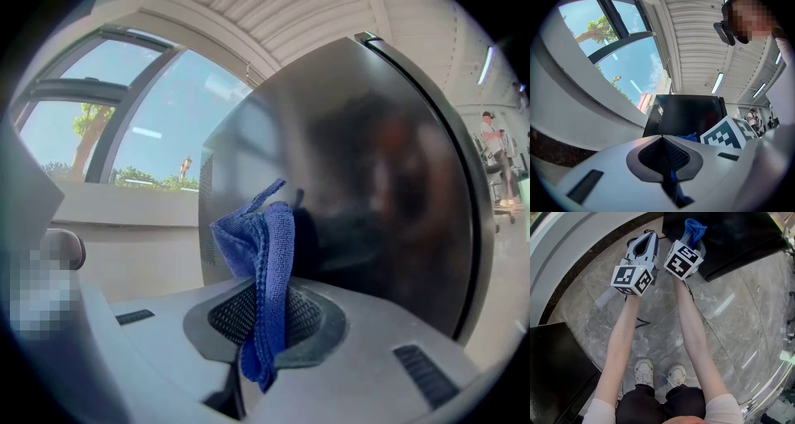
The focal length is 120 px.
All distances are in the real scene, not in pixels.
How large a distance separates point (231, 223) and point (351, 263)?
0.317 feet

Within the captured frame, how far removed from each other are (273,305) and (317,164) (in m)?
0.107

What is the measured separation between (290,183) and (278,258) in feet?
0.208

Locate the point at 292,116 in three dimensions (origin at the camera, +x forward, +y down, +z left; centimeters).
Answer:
(10.6, -9.7, -2.4)

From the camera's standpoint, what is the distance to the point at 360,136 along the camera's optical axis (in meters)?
0.069

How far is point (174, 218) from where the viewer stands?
29.4 cm

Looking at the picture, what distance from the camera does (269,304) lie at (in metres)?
0.072

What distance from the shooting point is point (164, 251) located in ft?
0.906

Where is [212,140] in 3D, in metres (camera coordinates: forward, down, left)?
(0.220, -0.146, 0.113)

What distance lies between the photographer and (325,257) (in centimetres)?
8.5

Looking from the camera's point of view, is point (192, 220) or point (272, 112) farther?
point (192, 220)

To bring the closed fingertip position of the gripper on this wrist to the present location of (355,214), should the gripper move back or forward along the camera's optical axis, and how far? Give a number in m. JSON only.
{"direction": "back", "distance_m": 0.033}

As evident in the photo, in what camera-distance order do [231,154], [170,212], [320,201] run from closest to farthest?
[320,201] < [231,154] < [170,212]

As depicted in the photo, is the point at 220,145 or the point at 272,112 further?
the point at 220,145

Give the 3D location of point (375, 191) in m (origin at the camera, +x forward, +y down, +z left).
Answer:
(0.065, -0.014, -0.068)

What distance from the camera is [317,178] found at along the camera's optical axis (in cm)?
9.1

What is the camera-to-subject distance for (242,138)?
153 mm

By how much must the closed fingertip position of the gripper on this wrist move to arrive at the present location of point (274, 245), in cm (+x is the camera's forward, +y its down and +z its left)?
(-2.3, -3.1, -1.1)

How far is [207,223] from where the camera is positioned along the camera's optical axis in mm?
203

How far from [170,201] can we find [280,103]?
1.118 feet

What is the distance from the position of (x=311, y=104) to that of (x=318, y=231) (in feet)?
0.380

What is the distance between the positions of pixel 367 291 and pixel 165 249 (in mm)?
413

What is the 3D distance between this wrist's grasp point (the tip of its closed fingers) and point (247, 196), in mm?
81

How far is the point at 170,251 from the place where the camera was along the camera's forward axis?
28.8cm

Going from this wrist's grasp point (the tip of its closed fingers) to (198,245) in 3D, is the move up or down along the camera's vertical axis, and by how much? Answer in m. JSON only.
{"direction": "down", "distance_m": 0.047}

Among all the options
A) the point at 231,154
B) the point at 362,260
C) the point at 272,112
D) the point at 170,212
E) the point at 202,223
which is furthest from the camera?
the point at 170,212

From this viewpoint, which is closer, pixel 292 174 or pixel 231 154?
pixel 292 174
